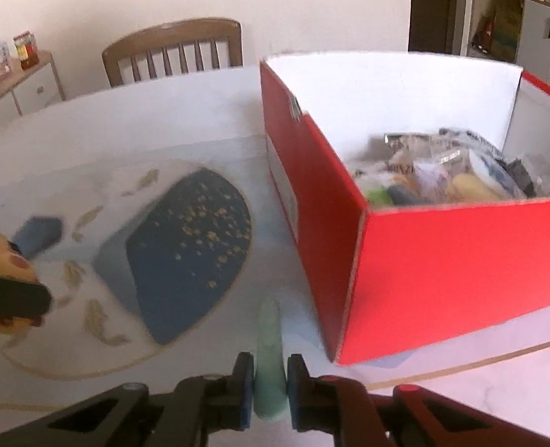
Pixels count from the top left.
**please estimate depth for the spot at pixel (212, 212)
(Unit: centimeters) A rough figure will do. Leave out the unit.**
30

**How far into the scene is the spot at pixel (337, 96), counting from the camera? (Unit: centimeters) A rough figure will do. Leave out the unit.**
30

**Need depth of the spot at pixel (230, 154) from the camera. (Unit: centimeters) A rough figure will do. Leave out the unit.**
37

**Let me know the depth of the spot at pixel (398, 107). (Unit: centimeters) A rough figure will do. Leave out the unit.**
32

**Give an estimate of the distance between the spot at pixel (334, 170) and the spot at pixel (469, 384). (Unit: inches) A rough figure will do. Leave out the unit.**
6

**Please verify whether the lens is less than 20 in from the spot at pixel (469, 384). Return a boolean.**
true

